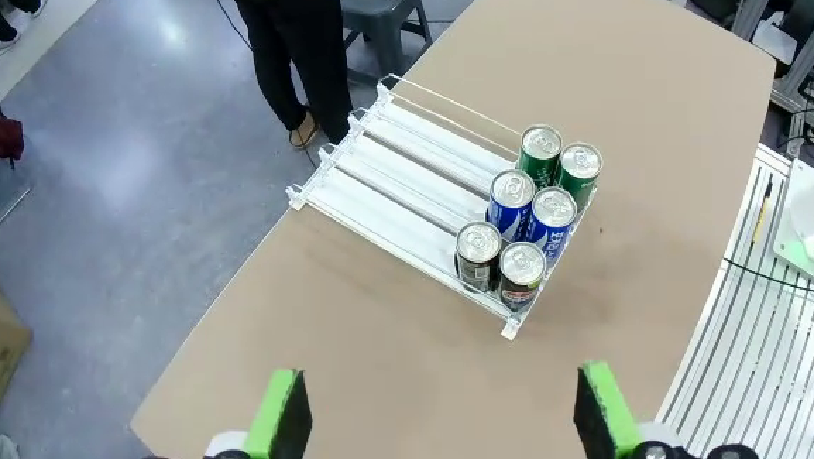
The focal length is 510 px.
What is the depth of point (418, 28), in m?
1.96
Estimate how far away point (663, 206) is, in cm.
72.0
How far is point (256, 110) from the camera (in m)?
1.96
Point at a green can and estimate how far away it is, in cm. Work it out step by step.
Pixel: (541, 143)
Endpoints: (521, 152), (557, 159)
Span in pixels = √((557 - 521)² + (159 - 152)²) = 37 px
Actual span ≈ 4.4 cm
Distance from the camera = focal length · actual span / span in pixels = 510 · 4.4 / 37 = 60.6 cm
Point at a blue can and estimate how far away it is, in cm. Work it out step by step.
Pixel: (512, 195)
Endpoints: (489, 200), (529, 209)
Span in pixels = √((529 - 489)² + (209 - 200)²) = 41 px
Actual span ≈ 4.7 cm
Distance from the camera = focal length · actual span / span in pixels = 510 · 4.7 / 41 = 58.5 cm
